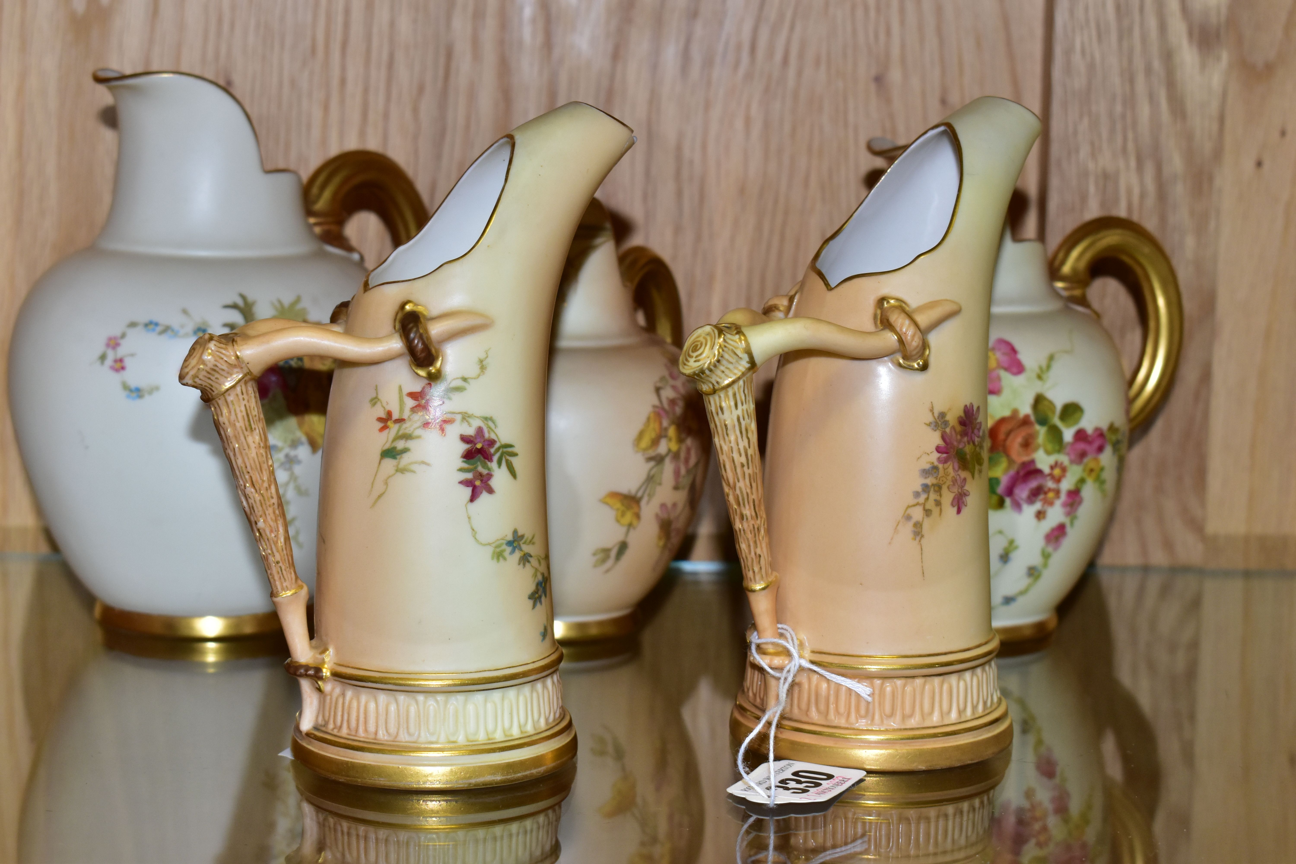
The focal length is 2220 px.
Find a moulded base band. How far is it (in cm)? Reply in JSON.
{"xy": [442, 764], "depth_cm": 59.9}
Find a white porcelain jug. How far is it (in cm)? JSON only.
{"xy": [137, 342], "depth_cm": 71.4}
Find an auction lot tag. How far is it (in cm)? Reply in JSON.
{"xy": [797, 783], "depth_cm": 60.3}
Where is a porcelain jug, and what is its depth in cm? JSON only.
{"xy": [429, 481], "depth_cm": 59.4}
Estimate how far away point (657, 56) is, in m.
0.848
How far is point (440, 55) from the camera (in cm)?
84.8
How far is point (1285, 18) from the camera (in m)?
0.838
